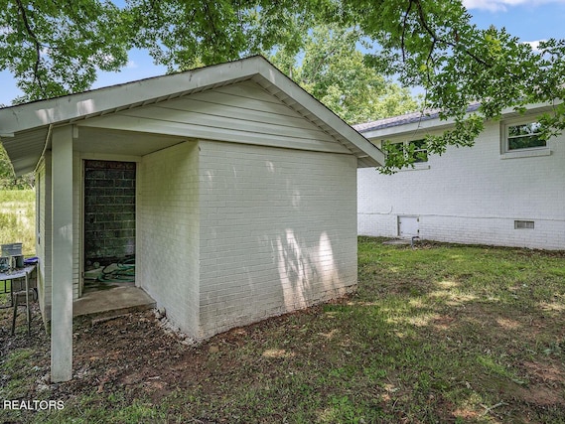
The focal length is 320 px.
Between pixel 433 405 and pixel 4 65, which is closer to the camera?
pixel 433 405

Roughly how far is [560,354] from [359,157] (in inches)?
149

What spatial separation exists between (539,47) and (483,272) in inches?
171

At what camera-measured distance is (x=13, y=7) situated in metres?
8.21

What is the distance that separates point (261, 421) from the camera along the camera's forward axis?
2600 mm

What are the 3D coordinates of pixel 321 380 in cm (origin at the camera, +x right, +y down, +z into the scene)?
(38, 164, 314)

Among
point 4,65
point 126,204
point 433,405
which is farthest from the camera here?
point 4,65

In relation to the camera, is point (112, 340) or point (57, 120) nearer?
point (57, 120)

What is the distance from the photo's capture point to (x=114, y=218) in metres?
6.50

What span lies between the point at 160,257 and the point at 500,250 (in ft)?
29.2

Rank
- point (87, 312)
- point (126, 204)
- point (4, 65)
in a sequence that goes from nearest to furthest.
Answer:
point (87, 312), point (126, 204), point (4, 65)

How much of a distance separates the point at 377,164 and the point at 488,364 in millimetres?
3548

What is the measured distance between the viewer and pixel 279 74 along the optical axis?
4335 millimetres

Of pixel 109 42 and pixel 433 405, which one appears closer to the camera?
pixel 433 405

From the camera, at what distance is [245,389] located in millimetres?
3056

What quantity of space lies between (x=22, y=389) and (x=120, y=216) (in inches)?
147

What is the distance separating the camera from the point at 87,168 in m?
5.96

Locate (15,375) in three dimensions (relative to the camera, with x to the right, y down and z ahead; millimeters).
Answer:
(-2812, 1728, 3510)

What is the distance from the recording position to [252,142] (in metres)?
4.37

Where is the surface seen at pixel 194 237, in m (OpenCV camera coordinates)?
(-1.11, 0.33, 4.13)

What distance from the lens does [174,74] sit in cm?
354

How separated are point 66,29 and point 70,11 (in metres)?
2.50

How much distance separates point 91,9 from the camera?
30.2 feet
